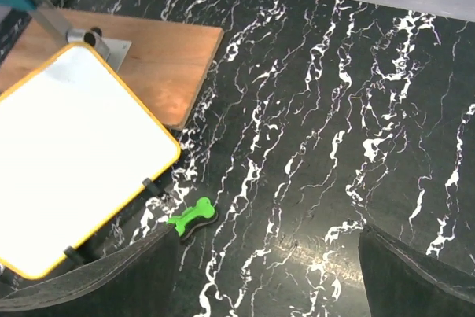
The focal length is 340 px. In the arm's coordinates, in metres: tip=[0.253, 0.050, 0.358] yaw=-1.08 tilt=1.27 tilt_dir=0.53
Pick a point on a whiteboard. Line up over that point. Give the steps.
Whiteboard: pixel (49, 160)
Going straight down, the gripper lands at: (302, 294)
Gap right in the image: about -0.338 m
Gap up in the image: about 0.176 m
Image right, in the arm's axes = (cos(yaw), sin(yaw)) = (cos(-1.08), sin(-1.08)) = (0.471, -0.882)
Image up, in the arm's axes = (-sin(yaw), cos(yaw)) = (0.882, 0.471)
Move = gap right * image right + gap up * image up = -0.338 * (0.471, -0.882) + 0.176 * (0.882, 0.471) = (-0.004, 0.381) m
New position = tip + move = (0.253, 0.050) + (-0.004, 0.381) = (0.249, 0.431) m
Distance to move = sqrt((-0.004)^2 + 0.381^2) = 0.381 m
Already lined up (within 0.02 m)? 0.381 >= 0.02, so no
